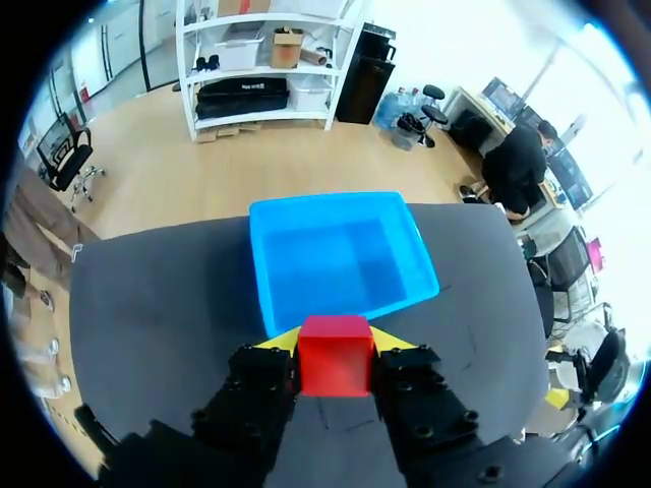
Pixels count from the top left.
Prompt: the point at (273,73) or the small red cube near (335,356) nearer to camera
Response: The small red cube near (335,356)

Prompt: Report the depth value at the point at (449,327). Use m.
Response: ~0.321 m

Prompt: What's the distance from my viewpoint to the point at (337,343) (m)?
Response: ~0.090 m

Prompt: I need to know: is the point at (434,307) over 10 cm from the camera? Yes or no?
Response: Yes

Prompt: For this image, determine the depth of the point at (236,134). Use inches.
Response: ~53.3 in

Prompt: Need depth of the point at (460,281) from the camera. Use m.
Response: ~0.370 m

